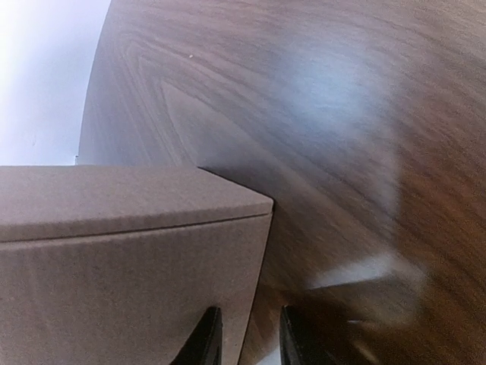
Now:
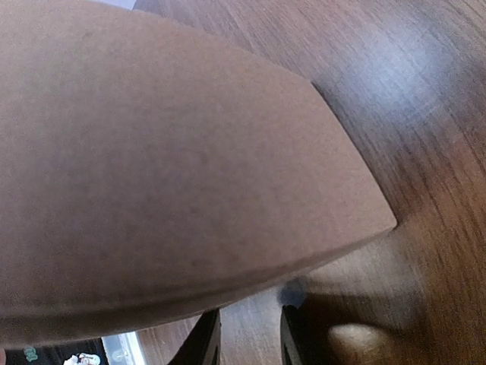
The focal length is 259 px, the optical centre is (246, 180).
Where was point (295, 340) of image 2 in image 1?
on the gripper
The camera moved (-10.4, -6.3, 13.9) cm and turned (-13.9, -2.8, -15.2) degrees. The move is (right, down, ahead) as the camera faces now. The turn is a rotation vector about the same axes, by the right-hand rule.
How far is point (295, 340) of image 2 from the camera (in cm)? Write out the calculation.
Same point in image 1: it moves with the camera, so can't triangulate
Estimated depth ≈ 6.8 cm
